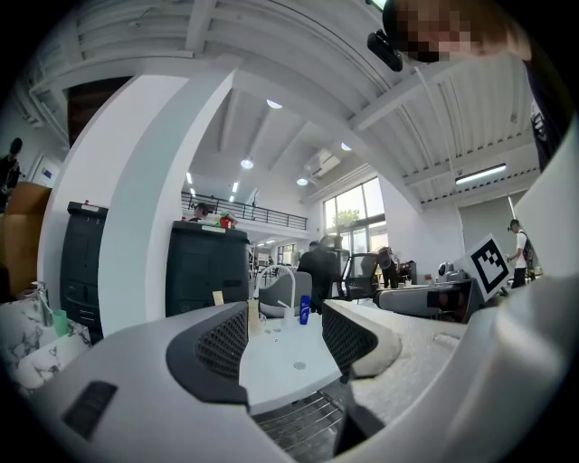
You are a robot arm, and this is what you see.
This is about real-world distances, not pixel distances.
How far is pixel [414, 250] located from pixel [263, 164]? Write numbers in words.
Seven hundred six centimetres
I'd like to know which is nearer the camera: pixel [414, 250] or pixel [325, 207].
Pixel [414, 250]
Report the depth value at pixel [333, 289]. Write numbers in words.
One hundred thirty-six centimetres
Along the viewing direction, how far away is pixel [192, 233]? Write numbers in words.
Sixty-eight centimetres
